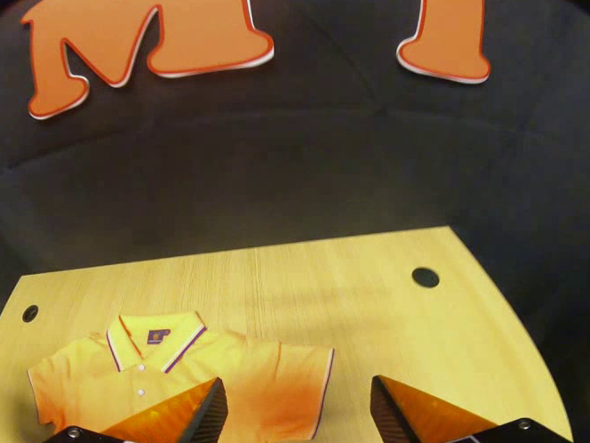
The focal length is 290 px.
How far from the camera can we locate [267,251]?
0.565 metres

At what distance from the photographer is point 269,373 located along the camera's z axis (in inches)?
13.05

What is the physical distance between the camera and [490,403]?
0.242 metres

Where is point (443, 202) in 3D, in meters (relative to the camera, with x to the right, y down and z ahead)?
(0.293, -0.051, 0.511)

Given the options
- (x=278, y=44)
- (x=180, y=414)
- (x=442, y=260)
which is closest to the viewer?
(x=180, y=414)

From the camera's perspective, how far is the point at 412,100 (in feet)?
1.143

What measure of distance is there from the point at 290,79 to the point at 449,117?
0.244 m

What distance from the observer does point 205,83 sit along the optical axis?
308 millimetres

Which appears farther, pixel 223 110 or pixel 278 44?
pixel 223 110

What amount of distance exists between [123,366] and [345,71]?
1.841 ft

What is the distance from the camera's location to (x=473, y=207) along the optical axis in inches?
20.64

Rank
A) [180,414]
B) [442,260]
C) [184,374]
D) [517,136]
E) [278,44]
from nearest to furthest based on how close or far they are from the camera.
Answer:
1. [180,414]
2. [278,44]
3. [184,374]
4. [517,136]
5. [442,260]

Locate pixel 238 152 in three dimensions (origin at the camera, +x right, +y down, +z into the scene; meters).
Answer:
(-0.080, -0.114, 0.396)

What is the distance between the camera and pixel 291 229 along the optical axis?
0.530 meters

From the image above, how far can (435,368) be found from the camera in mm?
312

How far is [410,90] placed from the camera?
33.5 centimetres

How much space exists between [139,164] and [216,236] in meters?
0.213

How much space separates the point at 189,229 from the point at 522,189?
0.705 m

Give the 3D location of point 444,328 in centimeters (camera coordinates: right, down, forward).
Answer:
(23.6, 18.0, 37.1)

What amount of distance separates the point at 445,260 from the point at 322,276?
25.4 cm

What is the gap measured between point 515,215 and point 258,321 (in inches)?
25.51

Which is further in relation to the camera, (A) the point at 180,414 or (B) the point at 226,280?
(B) the point at 226,280
